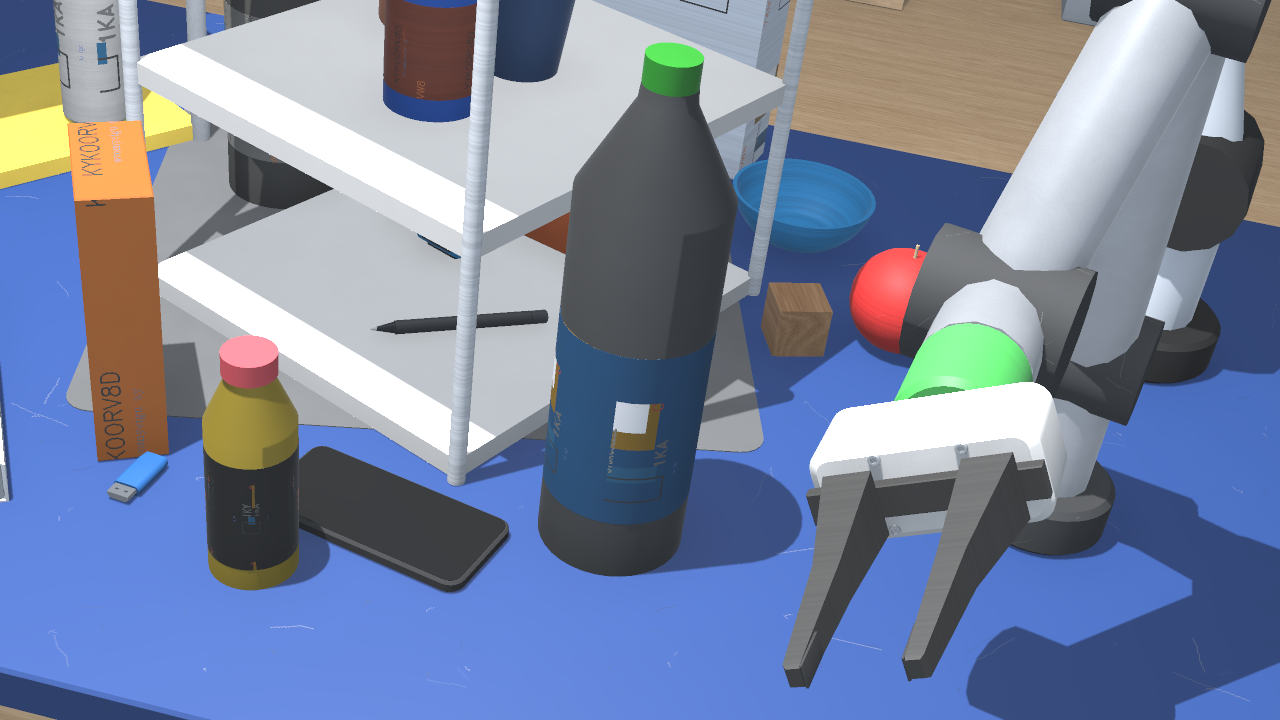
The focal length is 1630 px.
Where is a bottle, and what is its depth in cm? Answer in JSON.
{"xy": [251, 469], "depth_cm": 86.4}
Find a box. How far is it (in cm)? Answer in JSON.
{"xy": [119, 287], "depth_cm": 92.3}
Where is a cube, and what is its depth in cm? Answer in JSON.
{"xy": [796, 319], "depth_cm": 115.3}
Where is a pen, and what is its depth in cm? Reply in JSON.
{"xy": [451, 322], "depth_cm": 111.4}
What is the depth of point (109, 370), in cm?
95.2
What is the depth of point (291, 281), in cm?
114.8
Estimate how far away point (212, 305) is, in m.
1.112
